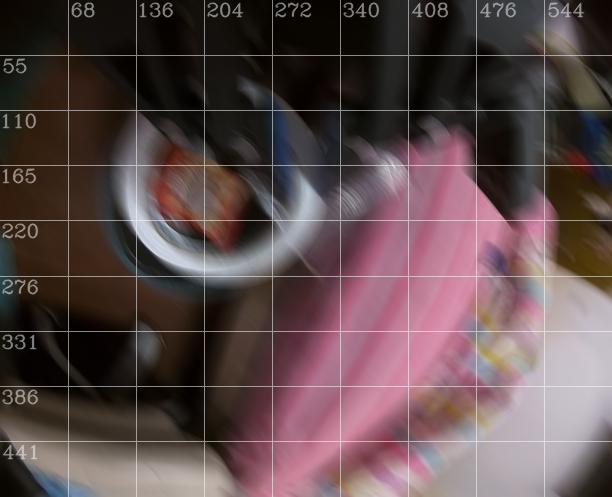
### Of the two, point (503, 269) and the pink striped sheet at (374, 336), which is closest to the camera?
Between the pink striped sheet at (374, 336) and point (503, 269), the nearer to the camera turns out to be the pink striped sheet at (374, 336).

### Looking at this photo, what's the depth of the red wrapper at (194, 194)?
The range from the camera to the red wrapper at (194, 194) is 411 mm.

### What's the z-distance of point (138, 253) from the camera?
The z-distance from the camera to point (138, 253) is 271 mm.

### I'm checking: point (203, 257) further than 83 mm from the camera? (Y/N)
Y

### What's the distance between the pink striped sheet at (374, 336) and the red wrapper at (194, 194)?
The distance of the pink striped sheet at (374, 336) from the red wrapper at (194, 194) is about 400 mm.

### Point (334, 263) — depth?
The distance from the camera to point (334, 263) comes out to 330 mm.

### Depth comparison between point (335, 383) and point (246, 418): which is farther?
Comparing point (246, 418) and point (335, 383), the more distant object is point (246, 418).

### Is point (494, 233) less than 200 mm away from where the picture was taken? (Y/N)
N

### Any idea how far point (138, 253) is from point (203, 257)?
Measured point to point, point (138, 253) and point (203, 257) are 225 mm apart.

